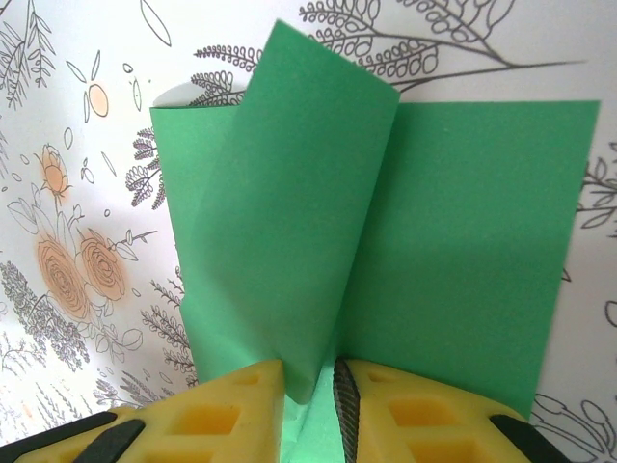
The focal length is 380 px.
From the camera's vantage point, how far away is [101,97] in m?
0.107

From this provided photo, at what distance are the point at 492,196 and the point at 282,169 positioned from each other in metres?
0.038

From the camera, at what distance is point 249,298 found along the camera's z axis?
0.307 ft

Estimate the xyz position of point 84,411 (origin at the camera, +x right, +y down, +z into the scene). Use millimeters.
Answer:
(-133, 106, 218)

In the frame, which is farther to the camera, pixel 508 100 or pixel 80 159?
pixel 80 159

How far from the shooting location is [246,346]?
10.3 centimetres

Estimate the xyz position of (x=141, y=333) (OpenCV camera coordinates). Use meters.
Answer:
(-0.065, 0.039, 0.144)

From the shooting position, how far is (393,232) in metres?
0.071

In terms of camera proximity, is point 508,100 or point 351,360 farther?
point 351,360

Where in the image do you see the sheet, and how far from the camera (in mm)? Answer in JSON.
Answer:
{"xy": [289, 222], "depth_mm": 78}

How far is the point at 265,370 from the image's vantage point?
0.081 m

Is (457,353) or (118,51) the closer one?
(457,353)

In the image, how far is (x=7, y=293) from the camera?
22.0cm

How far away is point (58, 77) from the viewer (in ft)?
0.378

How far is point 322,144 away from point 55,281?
165mm

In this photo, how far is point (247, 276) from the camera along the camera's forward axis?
0.091 meters

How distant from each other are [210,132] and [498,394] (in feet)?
0.268

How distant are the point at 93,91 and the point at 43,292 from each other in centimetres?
12.7
